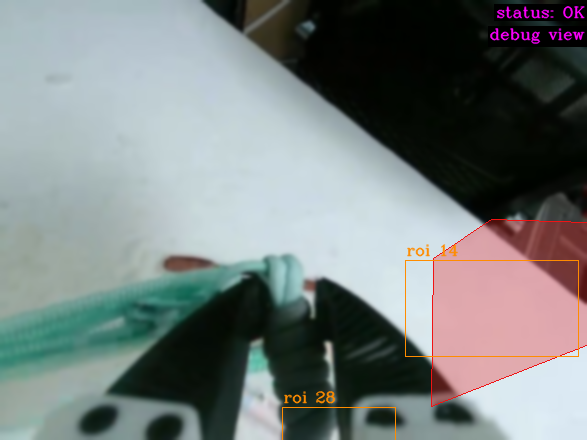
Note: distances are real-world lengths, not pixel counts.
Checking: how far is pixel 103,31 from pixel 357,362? Approximately 18.7 inches.
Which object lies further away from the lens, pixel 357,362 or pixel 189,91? Pixel 189,91.
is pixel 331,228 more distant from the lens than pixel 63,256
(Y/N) Y.
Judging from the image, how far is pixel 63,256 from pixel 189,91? Approximately 8.4 inches.
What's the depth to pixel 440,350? Approximately 15.4 inches.
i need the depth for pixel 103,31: Approximately 17.4 inches.
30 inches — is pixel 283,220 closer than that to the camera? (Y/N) Y.
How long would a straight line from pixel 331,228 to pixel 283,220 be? Approximately 2.0 inches.
